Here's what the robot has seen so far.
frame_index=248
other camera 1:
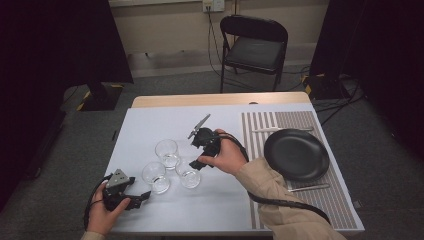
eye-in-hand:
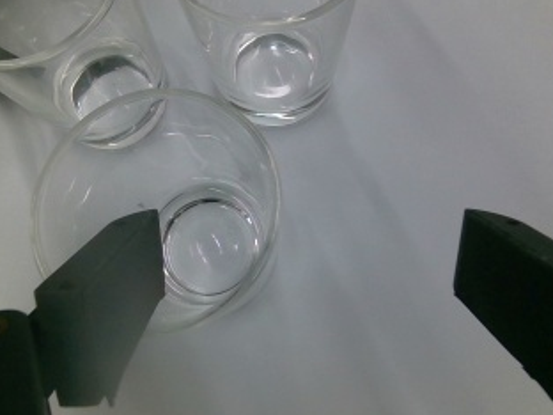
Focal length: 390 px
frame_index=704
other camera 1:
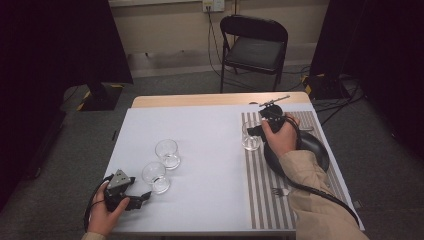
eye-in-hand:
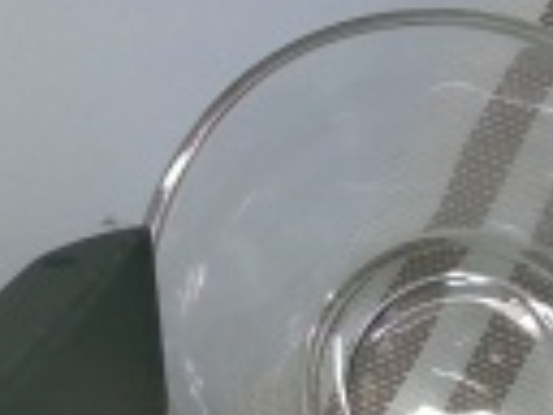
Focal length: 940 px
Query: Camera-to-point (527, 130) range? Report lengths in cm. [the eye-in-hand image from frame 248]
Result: about 20.1 cm
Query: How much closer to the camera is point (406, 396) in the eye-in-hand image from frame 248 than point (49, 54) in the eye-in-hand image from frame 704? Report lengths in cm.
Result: 7.5 cm
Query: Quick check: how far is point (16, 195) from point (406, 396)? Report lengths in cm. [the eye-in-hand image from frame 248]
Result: about 21.9 cm
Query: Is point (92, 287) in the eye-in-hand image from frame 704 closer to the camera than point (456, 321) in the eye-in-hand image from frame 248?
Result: yes
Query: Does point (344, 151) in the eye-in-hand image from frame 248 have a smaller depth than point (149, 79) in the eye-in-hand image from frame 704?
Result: yes
